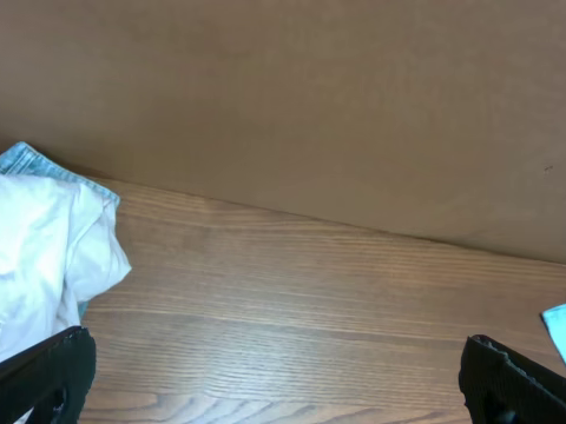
is the spot at [360, 100] nearer to camera compared to the spot at [54, 366]
(Y/N)
Answer: N
What is the distance between the camera and the spot at [70, 167] in centimeters? Digits only.
Answer: 48.4
I need to know: is the spot at [409, 256] over 100 cm from the camera? (Y/N)
Answer: N
depth of the spot at [117, 123]
(Unit: centimeters) Digits only.
Answer: 38.5
Depth to the spot at [390, 243], please. (Unit: centimeters) Digits only.
Answer: 61.4
Check: the spot at [34, 177] nearer than 90 cm to camera? (Y/N)
Answer: Y
